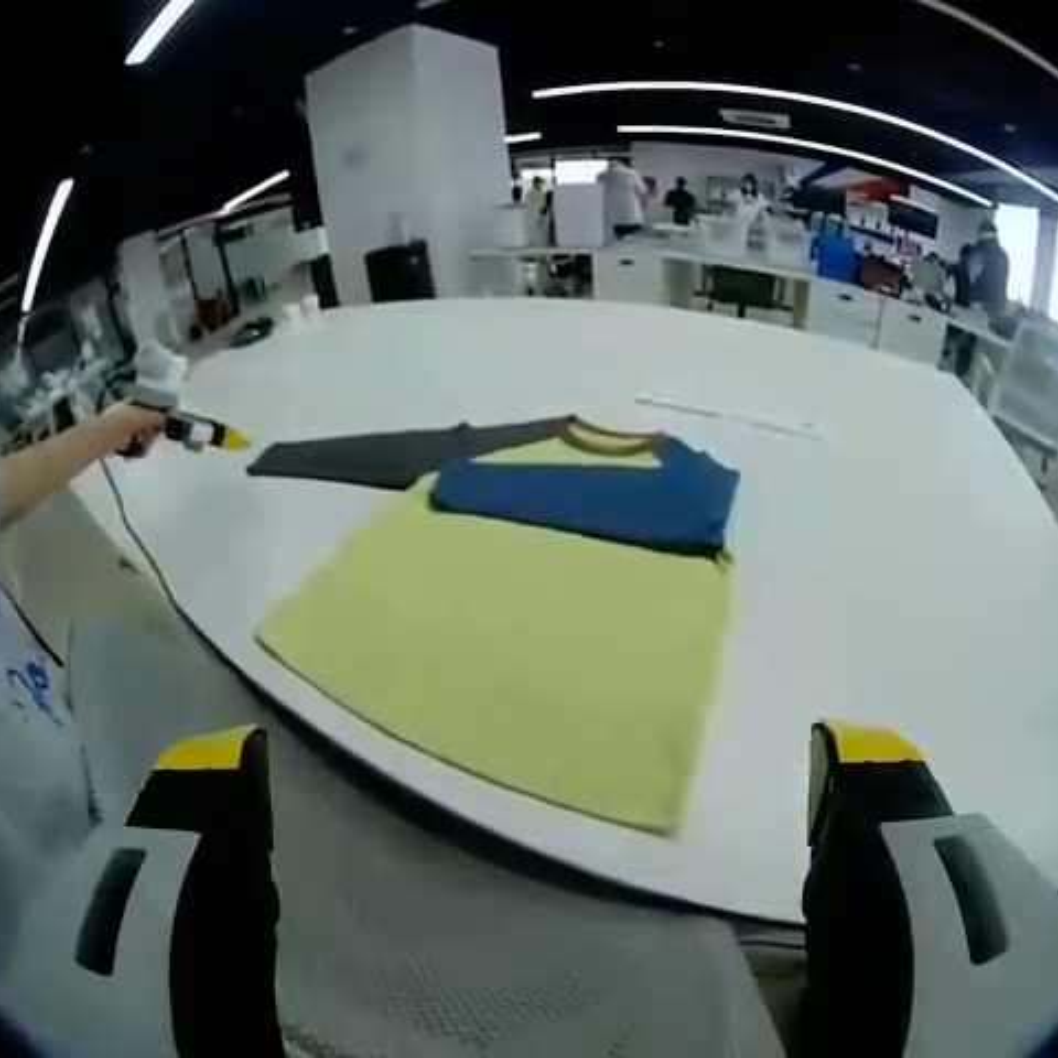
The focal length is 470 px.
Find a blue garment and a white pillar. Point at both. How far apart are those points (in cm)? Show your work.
Blue garment: pixel (671, 505), depth ≈ 45.0 cm
White pillar: pixel (437, 181), depth ≈ 227.6 cm
Difference in the image plane ≈ 228.9 cm
Depth difference = 227.6 − 45.0 = 182.6 cm
Distance = √(difference in the image plane² + depth difference²) = √(228.9² + 182.6²) = 292.8 cm
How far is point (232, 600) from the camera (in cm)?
39.6
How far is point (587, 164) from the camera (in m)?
3.90
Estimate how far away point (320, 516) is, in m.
0.49
